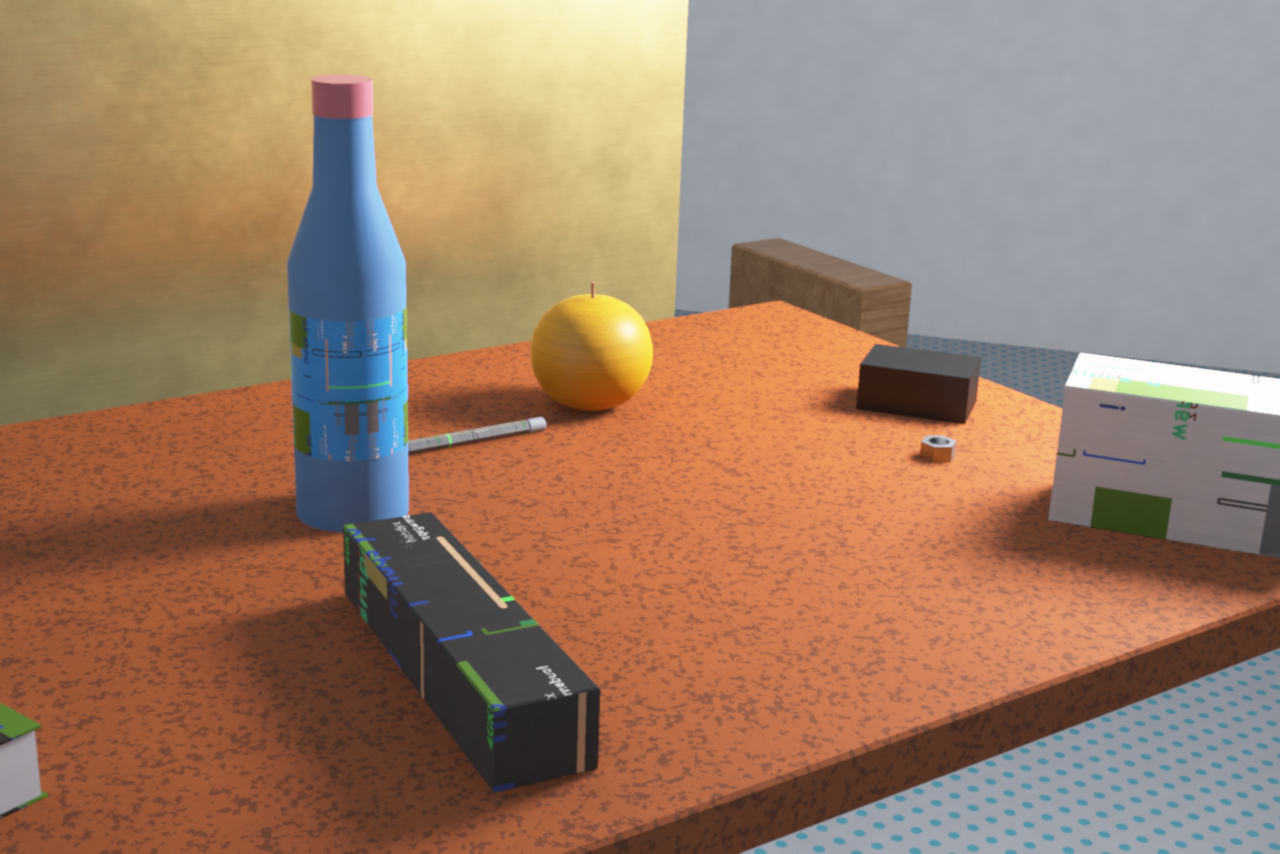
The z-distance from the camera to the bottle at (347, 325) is 33.5 inches.
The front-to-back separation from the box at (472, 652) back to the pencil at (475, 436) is 12.9 inches.
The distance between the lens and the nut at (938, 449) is 39.9 inches.
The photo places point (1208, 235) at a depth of 141.8 inches.
